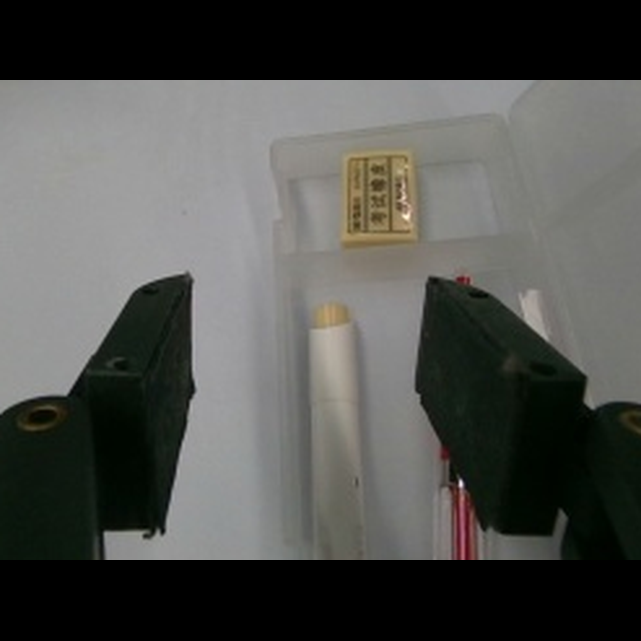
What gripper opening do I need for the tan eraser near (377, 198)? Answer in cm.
I'd say 2 cm.
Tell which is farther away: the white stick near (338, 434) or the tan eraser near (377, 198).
The tan eraser is the farther one.
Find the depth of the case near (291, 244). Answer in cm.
Depth: 18 cm.
